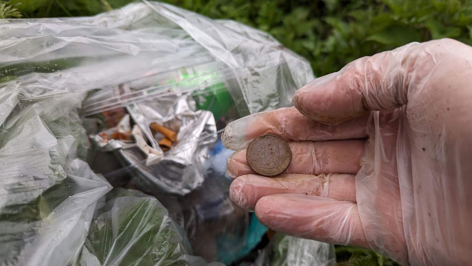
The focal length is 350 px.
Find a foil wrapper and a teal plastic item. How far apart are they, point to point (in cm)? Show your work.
Foil wrapper: at (149, 153), depth ~ 22.3 cm
Teal plastic item: at (244, 248), depth ~ 23.7 cm
Gap in the image plane ~ 8.9 cm
Depth gap = 23.7 - 22.3 = 1.4 cm
Total distance = sqrt(gap in the image plane**2 + depth gap**2) = sqrt(8.9**2 + 1.4**2) = 9.0 cm
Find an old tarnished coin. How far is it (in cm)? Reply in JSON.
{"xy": [268, 155], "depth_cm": 20.0}
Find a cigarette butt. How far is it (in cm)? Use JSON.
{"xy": [164, 131], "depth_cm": 23.7}
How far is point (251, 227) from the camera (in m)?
0.24
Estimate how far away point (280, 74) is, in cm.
24.0
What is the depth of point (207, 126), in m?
0.24
